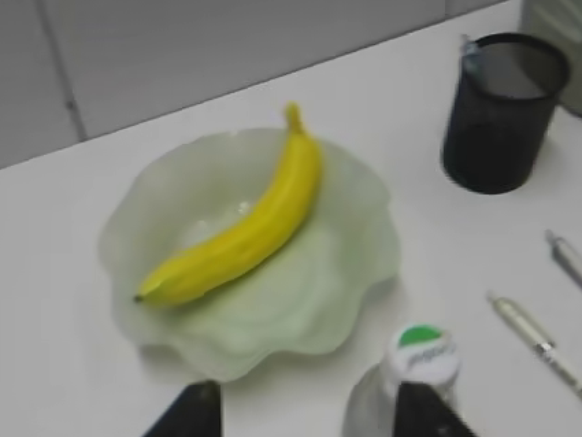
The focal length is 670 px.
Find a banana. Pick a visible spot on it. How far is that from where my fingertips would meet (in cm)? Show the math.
Where the fingertips would meet: at (304, 428), depth ≈ 12.0 cm
Banana: at (214, 262), depth ≈ 48.3 cm
Ahead = object depth - fingertip depth = 48.3 - 12.0 = 36.3 cm
Right of the fingertips ≈ -5.8 cm
Down from the fingertips ≈ -2.3 cm
Distance = √(ahead² + right² + down²) = √(36.3² + (-5.8)² + (-2.3)²) = 36.8 cm
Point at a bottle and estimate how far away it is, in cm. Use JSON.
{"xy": [421, 351], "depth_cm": 28.4}
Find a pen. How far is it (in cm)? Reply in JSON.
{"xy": [527, 329], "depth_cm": 47.5}
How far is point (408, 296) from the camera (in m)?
0.50
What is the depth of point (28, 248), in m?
0.55
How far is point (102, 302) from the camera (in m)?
0.51
